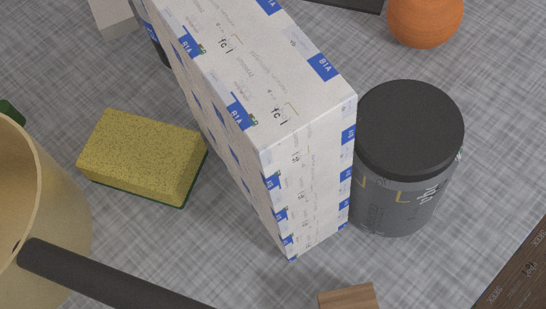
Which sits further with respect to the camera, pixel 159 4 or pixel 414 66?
pixel 414 66

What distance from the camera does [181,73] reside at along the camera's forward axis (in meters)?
0.364

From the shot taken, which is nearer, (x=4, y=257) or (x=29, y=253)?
(x=29, y=253)

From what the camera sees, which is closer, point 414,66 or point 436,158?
point 436,158

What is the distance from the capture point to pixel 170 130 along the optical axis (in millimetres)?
448

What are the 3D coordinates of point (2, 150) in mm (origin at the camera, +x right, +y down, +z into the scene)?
(-242, -3, 469)

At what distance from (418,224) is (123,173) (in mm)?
241

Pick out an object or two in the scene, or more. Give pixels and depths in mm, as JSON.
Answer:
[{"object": "box", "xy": [266, 111], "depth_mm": 257}, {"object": "cap", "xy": [11, 112], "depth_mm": 489}, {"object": "jar", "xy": [403, 156], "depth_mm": 322}, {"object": "sponge", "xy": [143, 157], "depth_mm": 439}]

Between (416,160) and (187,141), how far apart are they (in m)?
0.201

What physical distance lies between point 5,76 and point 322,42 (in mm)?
326

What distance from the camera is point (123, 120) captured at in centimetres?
45.7

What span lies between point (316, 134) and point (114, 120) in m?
0.251

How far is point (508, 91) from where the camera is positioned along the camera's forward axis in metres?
0.474

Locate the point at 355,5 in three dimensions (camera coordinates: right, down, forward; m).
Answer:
(0.083, -0.150, 0.530)

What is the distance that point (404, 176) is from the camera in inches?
12.57

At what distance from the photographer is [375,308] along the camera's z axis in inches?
14.30

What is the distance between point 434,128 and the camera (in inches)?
12.91

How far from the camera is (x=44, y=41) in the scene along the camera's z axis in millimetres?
555
